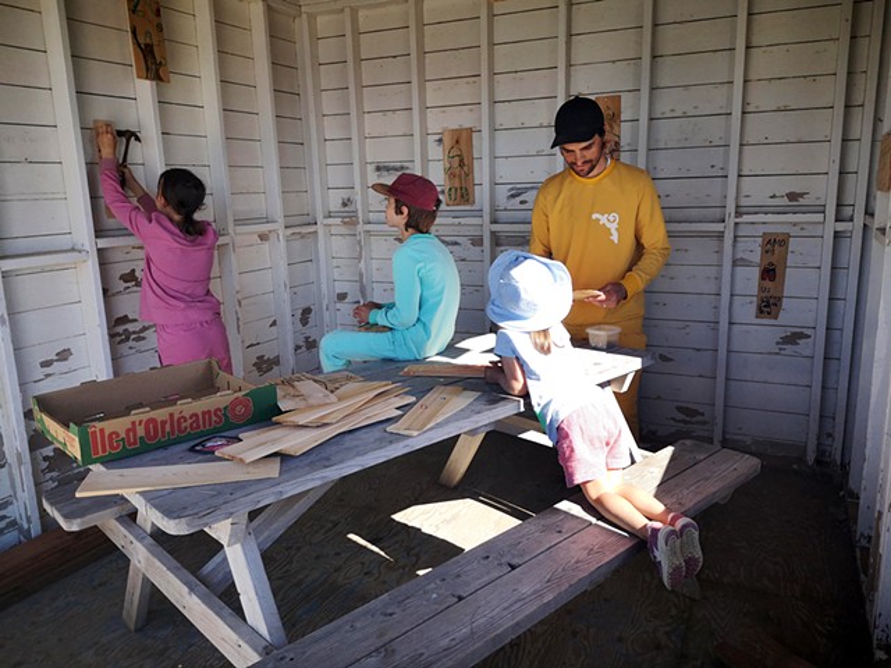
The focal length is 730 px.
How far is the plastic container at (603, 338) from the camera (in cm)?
367.2
